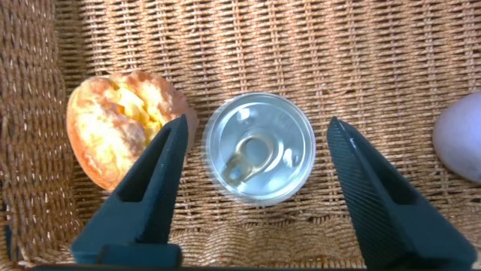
Query: What's the actual width across the tin?
Result: ~6.9 cm
Query: Work out how far the tin is from the camera's viewpoint.
Result: ~15.2 cm
